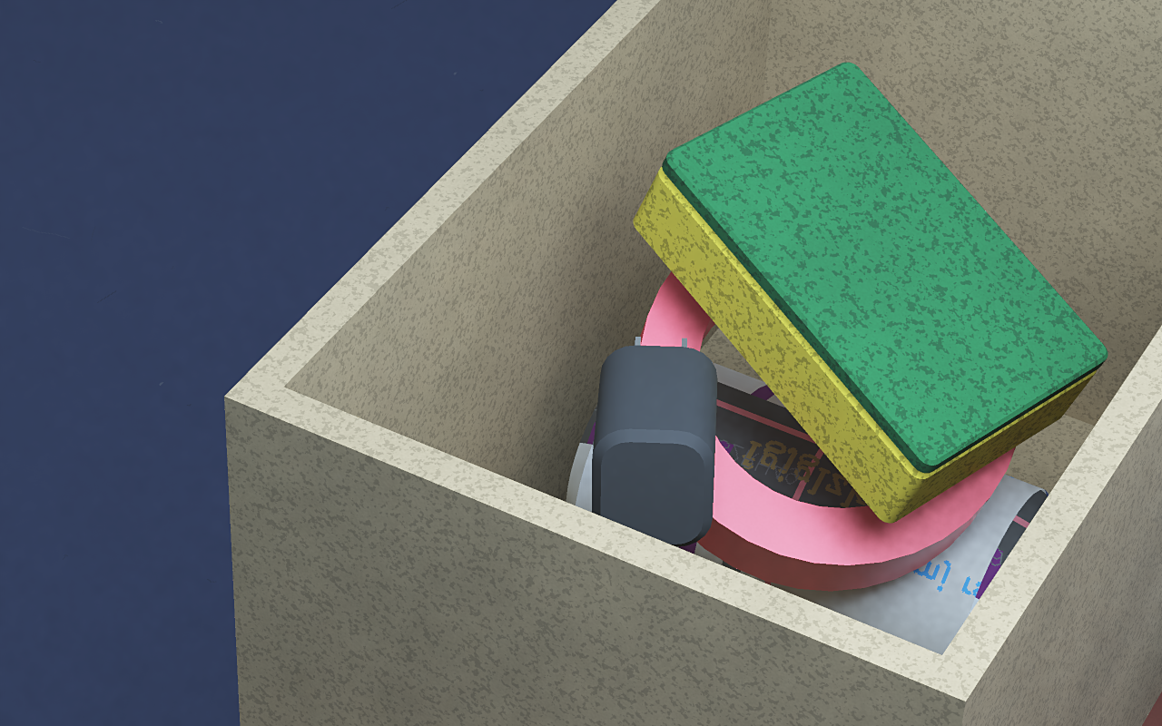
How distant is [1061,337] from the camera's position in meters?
0.88

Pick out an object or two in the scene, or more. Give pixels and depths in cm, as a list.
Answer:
- plug [656, 441]: 82.9 cm

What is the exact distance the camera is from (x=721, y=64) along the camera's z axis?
100.3 centimetres

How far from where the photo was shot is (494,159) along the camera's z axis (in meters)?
0.88

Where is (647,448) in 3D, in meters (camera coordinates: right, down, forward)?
(0.017, 0.022, 0.830)

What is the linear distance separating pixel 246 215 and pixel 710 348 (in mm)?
1213

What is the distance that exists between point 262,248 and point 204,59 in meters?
0.23

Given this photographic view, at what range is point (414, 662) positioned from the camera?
0.82 meters

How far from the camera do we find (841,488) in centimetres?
93.1

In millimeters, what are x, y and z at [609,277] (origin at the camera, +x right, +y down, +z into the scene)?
(9, -26, 981)

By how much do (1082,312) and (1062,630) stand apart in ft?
0.81

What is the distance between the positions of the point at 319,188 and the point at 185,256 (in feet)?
0.39

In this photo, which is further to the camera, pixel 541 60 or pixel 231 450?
pixel 541 60

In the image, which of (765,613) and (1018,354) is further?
(1018,354)

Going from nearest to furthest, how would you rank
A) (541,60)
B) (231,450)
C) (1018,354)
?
(231,450) < (1018,354) < (541,60)

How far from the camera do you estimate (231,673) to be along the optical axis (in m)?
1.93

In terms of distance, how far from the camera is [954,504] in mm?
895

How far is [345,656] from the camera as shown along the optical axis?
0.84 m
